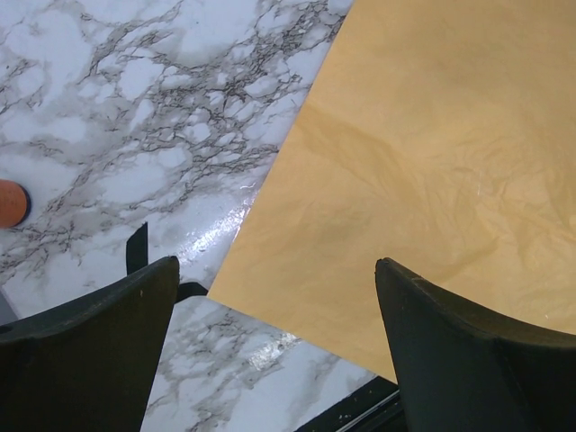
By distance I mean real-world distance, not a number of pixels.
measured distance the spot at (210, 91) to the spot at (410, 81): 9.4 inches
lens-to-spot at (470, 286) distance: 16.5 inches
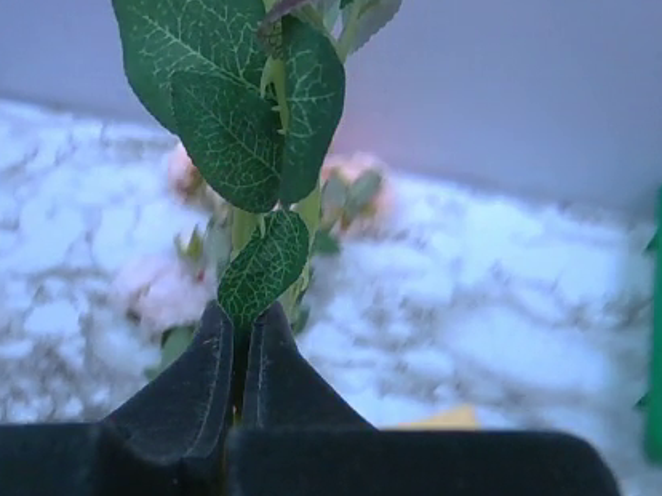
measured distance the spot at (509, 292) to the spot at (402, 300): 3.7 inches
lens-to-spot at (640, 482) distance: 18.7 inches
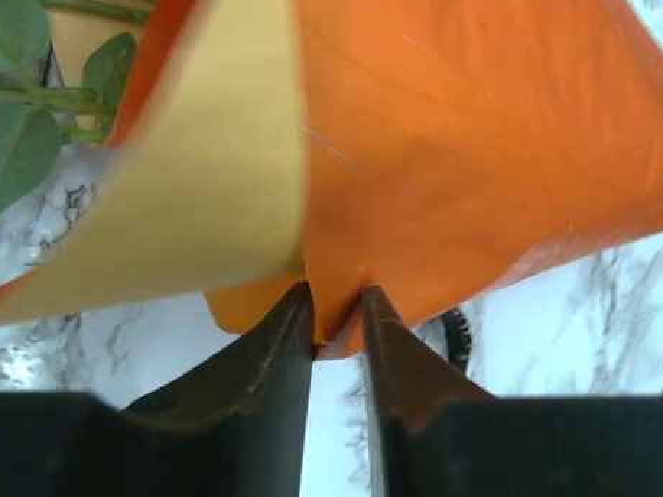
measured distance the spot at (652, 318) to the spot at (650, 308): 0.3 inches
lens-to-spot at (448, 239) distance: 6.0 inches
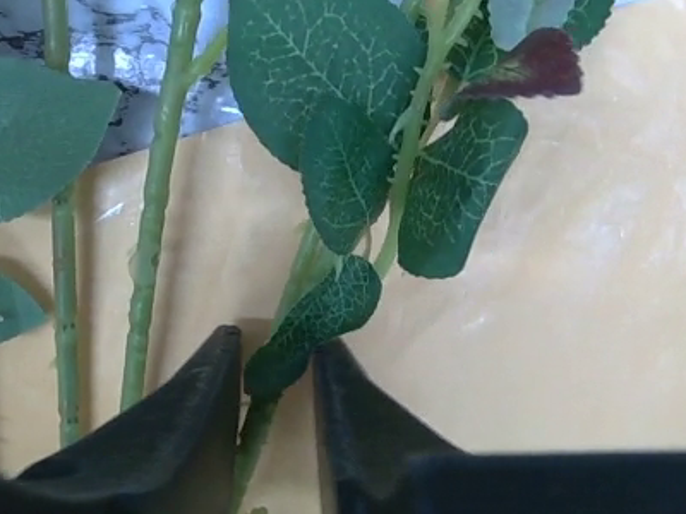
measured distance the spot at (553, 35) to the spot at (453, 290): 2.6 inches
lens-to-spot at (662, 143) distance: 5.9 inches
